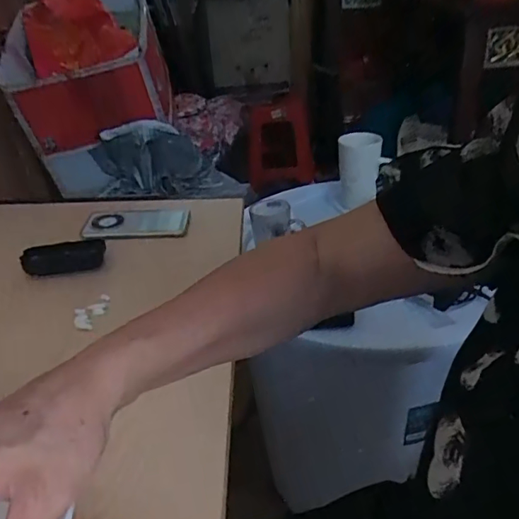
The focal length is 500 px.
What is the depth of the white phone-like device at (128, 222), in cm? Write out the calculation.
Edge pixels: (84, 225), (189, 222)
True span ≈ 16.9 cm
Span in the image = sqrt((189 - 84)^2 + (225 - 222)^2) = 105 px
Distance from the camera = focal length * true span / span in the image = 500 * 16.9 / 105 = 80.5 cm
